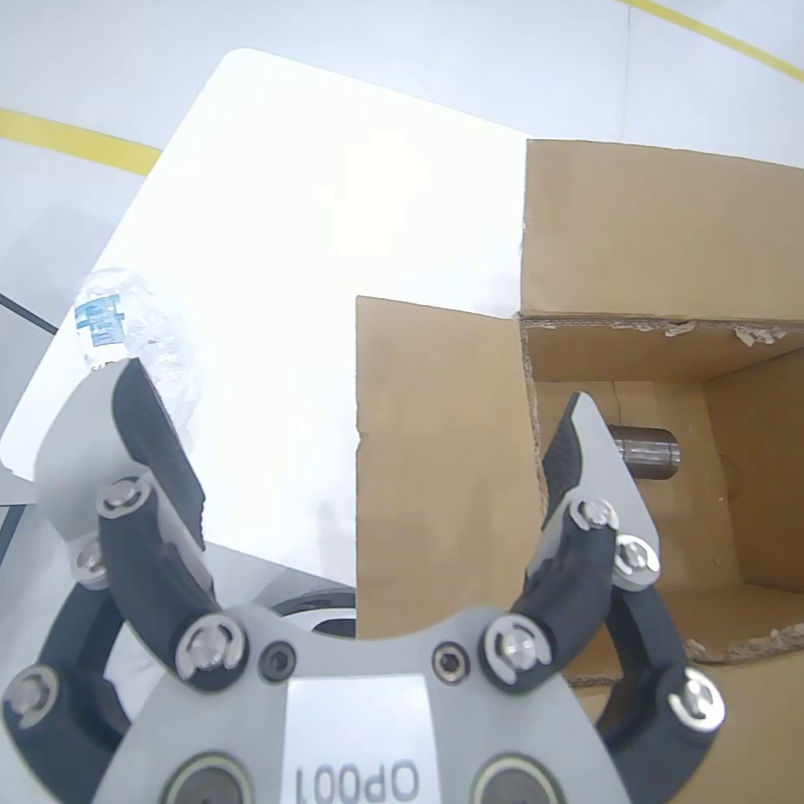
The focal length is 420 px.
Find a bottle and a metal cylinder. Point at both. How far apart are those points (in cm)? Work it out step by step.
Bottle: pixel (123, 318), depth ~ 37.6 cm
Metal cylinder: pixel (649, 451), depth ~ 38.9 cm
Gap in the image plane ~ 51.2 cm
Depth gap = 38.9 - 37.6 = 1.3 cm
Straight-line distance = sqrt(gap in the image plane**2 + depth gap**2) = sqrt(51.2**2 + 1.3**2) = 51.2 cm
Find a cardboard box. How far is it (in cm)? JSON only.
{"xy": [688, 290], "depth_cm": 30.3}
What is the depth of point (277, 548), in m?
0.387
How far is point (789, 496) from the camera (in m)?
0.381
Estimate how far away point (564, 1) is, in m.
1.602
